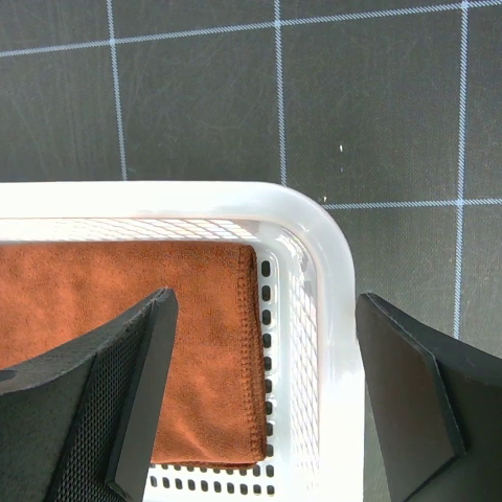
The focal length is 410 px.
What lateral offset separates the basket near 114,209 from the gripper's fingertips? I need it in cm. About 6.0 cm to the left, I think.
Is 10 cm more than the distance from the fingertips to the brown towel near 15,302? no
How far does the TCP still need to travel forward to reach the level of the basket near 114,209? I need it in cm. Around 3.6 cm forward.
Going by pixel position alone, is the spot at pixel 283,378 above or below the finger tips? In the shot, the spot at pixel 283,378 is below the finger tips.
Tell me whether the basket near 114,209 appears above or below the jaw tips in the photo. In the photo, the basket near 114,209 is above the jaw tips.
